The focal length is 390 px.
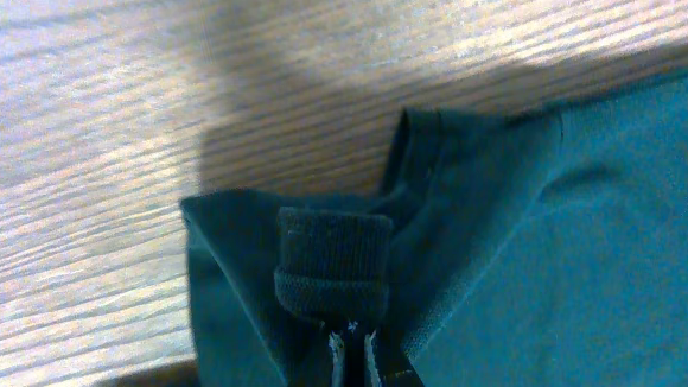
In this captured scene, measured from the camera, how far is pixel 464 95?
0.624 feet

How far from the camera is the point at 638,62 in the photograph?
0.188m

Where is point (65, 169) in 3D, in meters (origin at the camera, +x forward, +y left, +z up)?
(0.194, 0.138, 0.012)

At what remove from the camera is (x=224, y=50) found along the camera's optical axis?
0.609ft

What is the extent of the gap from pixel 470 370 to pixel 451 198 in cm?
9.7

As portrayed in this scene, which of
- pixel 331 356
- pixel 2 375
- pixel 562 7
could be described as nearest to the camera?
pixel 331 356

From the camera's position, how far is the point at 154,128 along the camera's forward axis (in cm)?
19.1

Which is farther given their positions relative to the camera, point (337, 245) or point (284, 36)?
point (284, 36)

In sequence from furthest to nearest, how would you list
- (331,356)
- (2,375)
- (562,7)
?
(2,375) > (562,7) > (331,356)

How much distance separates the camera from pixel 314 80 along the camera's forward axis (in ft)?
0.617

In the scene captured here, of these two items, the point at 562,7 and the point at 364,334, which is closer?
the point at 364,334

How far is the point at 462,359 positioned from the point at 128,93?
0.710ft

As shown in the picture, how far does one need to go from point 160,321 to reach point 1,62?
14.6cm

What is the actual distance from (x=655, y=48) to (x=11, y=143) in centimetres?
32.1

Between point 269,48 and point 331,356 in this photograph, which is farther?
point 269,48

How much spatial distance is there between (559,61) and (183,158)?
0.193 m

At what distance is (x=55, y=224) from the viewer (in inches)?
7.80

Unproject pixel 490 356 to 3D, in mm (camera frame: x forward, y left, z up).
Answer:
(203, -79, -88)

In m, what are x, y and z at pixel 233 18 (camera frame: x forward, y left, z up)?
(0.183, 0.052, 0.082)

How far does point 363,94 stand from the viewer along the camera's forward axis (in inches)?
7.46

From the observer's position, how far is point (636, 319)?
20.3cm

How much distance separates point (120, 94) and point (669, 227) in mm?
285

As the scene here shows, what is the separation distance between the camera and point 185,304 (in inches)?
8.13
